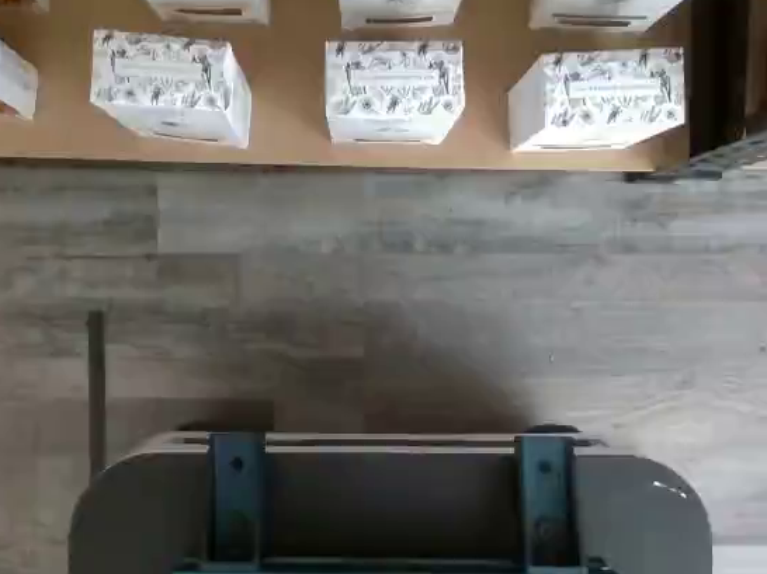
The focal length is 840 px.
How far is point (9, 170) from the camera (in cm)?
101.7
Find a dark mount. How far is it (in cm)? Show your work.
Pixel: (389, 514)
Endpoints: (73, 512), (705, 512)
Apparent span = 705 − 73 = 632 px
Actual span ≈ 49.9 cm
Depth = focal length × actual span ÷ apparent span = 840 × 49.9 ÷ 632 = 66.3 cm
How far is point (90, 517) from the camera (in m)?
0.679
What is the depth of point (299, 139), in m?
0.937
